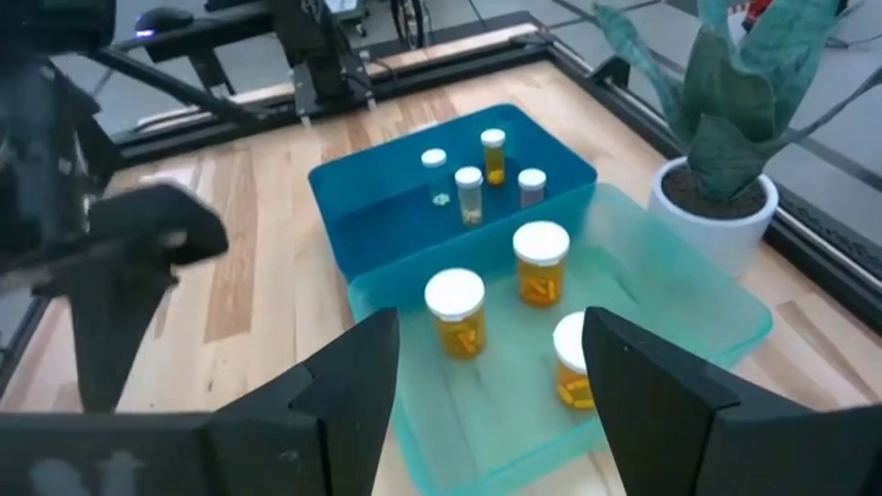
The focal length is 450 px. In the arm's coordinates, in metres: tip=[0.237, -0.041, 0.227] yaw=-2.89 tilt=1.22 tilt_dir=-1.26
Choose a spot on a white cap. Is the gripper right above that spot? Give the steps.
White cap: pixel (455, 288)
Spot straight below the gripper: below the picture
Error right in the picture: about -0.029 m
Error up in the picture: about 0.168 m
Picture right, in the arm's axes = (cos(yaw), sin(yaw)) = (cos(-2.89), sin(-2.89)) = (-0.969, -0.249)
Picture up, in the arm's axes = (-sin(yaw), cos(yaw)) = (0.249, -0.969)
Move = error right * picture right + error up * picture up = -0.029 * (-0.969, -0.249) + 0.168 * (0.249, -0.969) = (0.070, -0.156) m
Goal = tip + move = (0.237, -0.041) + (0.070, -0.156) = (0.307, -0.197) m
Distance to move = sqrt(0.070^2 + (-0.156)^2) = 0.171 m
Lined up (within 0.02 m)? 0.171 >= 0.02, so no
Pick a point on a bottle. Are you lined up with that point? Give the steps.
Bottle: pixel (433, 156)
Spot straight below the gripper: below the picture
Error right in the picture: about -0.050 m
Error up in the picture: about 0.365 m
Picture right, in the arm's axes = (cos(yaw), sin(yaw)) = (cos(-2.89), sin(-2.89)) = (-0.969, -0.249)
Picture up, in the arm's axes = (-sin(yaw), cos(yaw)) = (0.249, -0.969)
Move = error right * picture right + error up * picture up = -0.050 * (-0.969, -0.249) + 0.365 * (0.249, -0.969) = (0.139, -0.341) m
Goal = tip + move = (0.237, -0.041) + (0.139, -0.341) = (0.376, -0.382) m
Distance to move = sqrt(0.139^2 + (-0.341)^2) = 0.368 m
Lined up (within 0.02 m)? 0.368 >= 0.02, so no
